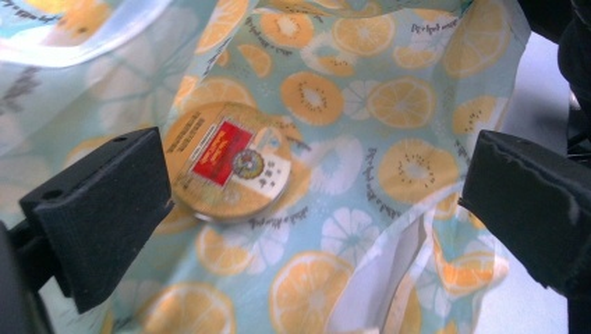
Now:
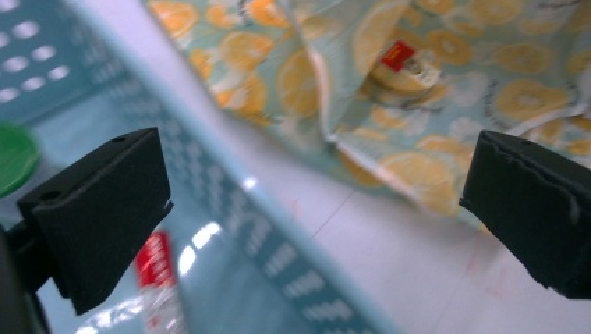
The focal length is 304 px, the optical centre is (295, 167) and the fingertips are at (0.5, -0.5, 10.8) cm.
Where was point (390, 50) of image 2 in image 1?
[211, 145]
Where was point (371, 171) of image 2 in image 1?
out of view
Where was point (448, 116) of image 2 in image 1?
[317, 216]
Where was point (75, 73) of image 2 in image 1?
out of view
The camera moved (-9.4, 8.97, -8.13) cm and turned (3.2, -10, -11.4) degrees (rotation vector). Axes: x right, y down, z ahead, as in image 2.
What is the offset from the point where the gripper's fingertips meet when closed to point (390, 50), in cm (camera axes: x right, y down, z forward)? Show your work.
Same point in image 1: (211, 145)
Lens distortion: small
Corrected for the turn = (211, 145) rotated by (-3.2, 10, 11.4) degrees = (270, 152)
Disparity in x = 270 - 390 = -120 px
Pixels from centre = 270 - 295 = -25 px
Depth = (focal length · move right - pixels from centre · move ahead) / disparity = (304 · (-9.4) - (-25) · (-8.13)) / (-120) = (-2857.6 - 203.25) / (-120) = -3060.85 / (-120) = 25.5 cm
Right of the camera ≈ 8.1 cm
Down from the camera ≈ -9.9 cm
Offset = (right, down, depth) - fingertips = (8.1, -9.9, 25.5) - (0.5, -0.5, 10.8) = (7.6, -9.4, 14.7) cm
Would closing now pinch that exact spot? no
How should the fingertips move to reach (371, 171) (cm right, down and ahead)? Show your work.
Same point in image 1: out of view, so can't triangulate
Depth by eye ≈ 19.3 cm
Right of the camera = (x - centre x) · depth / focal length = (371 - 295) · 19.3 / 304 = 4.8 cm
Down from the camera = (y - centre y) · depth / focal length = (171 - 167) · 19.3 / 304 = 0.3 cm
Offset = (right, down, depth) - fingertips = (4.8, 0.3, 19.3) - (0.5, -0.5, 10.8) = (4.3, 0.8, 8.5) cm
Would closing now pinch that exact spot? no
